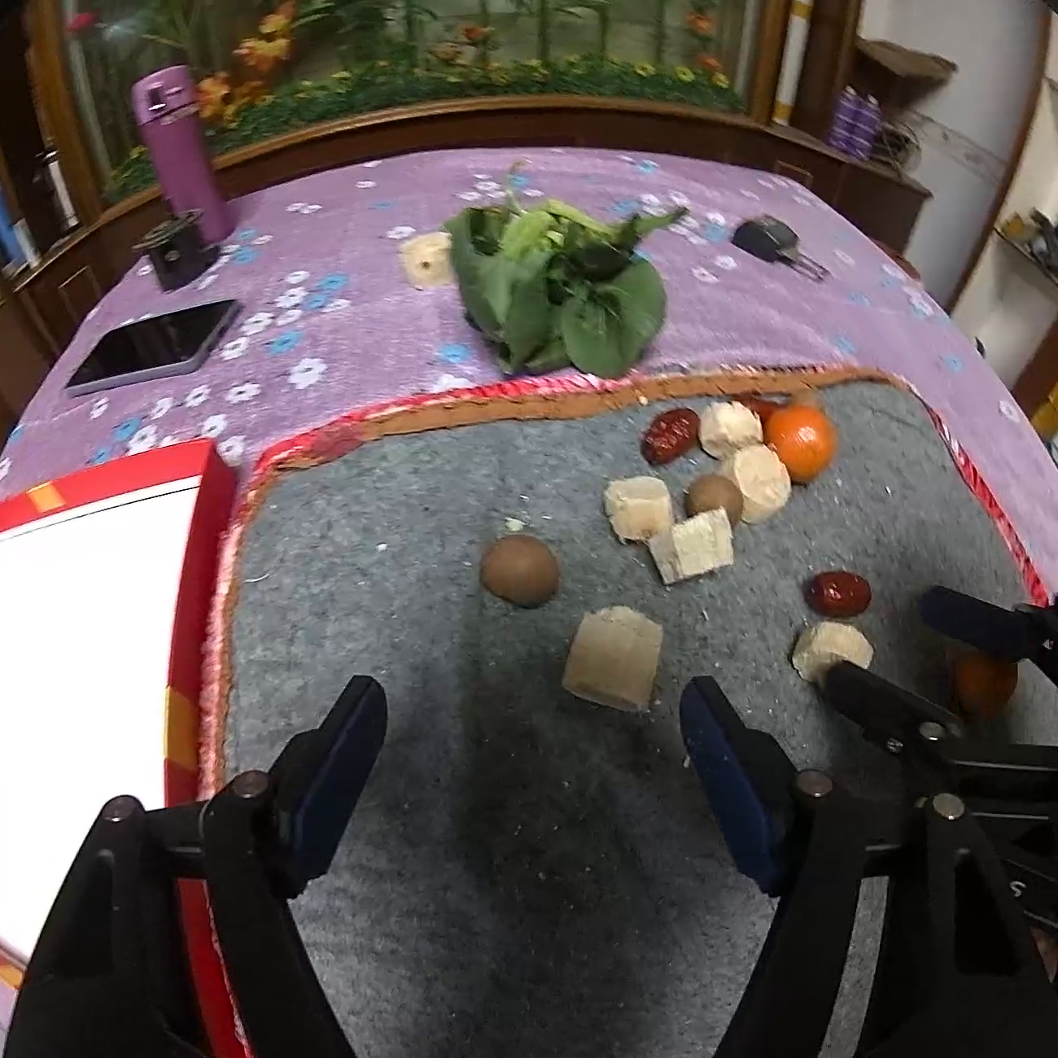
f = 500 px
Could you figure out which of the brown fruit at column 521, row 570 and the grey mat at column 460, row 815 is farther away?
The brown fruit, I'd say.
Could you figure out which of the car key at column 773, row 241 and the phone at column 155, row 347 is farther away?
The car key, I'd say.
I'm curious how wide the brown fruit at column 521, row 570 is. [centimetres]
Close to 2.8 cm.
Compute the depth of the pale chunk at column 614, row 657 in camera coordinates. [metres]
Its depth is about 0.143 m.
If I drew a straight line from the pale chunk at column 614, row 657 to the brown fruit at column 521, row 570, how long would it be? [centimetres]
About 4.2 cm apart.
